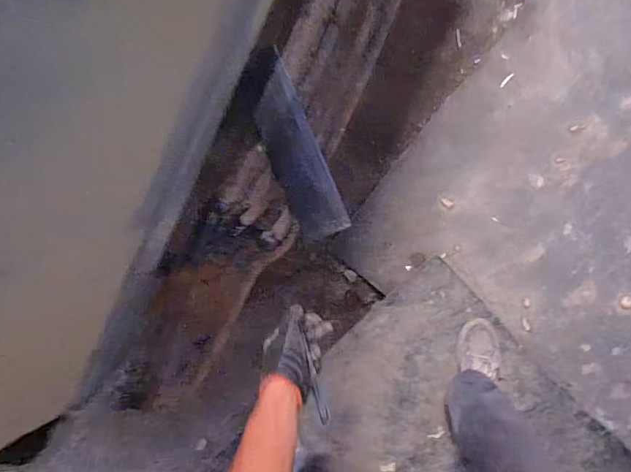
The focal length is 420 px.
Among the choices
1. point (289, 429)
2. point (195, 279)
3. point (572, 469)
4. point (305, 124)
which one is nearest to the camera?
point (289, 429)

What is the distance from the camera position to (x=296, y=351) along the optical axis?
540 millimetres

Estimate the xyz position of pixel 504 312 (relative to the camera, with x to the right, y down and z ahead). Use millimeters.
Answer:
(525, 211, 1132)

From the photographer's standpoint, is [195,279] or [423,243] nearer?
[195,279]

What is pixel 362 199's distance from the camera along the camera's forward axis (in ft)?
3.853

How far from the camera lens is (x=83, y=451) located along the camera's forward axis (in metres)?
1.258

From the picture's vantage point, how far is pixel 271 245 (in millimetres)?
745

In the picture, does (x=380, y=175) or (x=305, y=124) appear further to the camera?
(x=380, y=175)

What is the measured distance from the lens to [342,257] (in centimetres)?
120.2

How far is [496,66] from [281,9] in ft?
2.177

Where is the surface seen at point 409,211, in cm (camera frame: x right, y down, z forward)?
(26.5, -6.9, 116.3)

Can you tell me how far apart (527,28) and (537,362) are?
35.12 inches

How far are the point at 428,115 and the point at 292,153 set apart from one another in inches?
21.22

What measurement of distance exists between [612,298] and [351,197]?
2.455 feet

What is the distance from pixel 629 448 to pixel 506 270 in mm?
530

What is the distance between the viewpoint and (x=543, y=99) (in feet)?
3.546

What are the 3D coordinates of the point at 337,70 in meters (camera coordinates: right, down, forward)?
(0.040, -0.299, 0.756)

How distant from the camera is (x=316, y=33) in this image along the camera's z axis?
737 mm

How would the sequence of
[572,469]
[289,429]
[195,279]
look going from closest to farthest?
[289,429]
[195,279]
[572,469]

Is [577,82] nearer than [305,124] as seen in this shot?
No

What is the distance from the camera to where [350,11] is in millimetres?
734

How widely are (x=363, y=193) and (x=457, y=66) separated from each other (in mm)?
431

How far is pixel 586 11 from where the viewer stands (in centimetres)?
104.1
